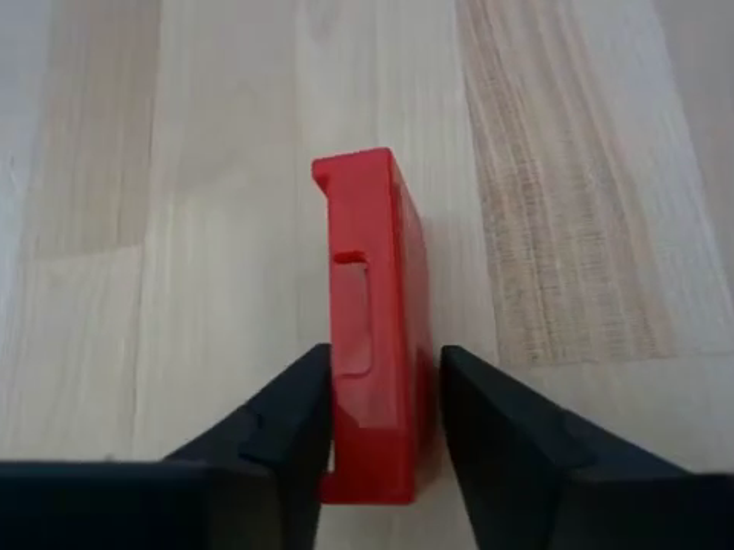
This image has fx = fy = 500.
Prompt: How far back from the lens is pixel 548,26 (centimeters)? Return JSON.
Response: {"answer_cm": 12.7}

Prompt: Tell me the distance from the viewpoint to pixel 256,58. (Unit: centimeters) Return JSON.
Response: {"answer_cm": 14.6}

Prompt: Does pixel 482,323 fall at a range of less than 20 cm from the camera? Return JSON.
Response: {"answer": true}

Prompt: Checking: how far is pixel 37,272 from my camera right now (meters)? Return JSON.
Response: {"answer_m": 0.146}

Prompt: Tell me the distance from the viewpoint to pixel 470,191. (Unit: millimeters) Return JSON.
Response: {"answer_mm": 121}

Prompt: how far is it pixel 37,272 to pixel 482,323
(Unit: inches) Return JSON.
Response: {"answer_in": 5.2}

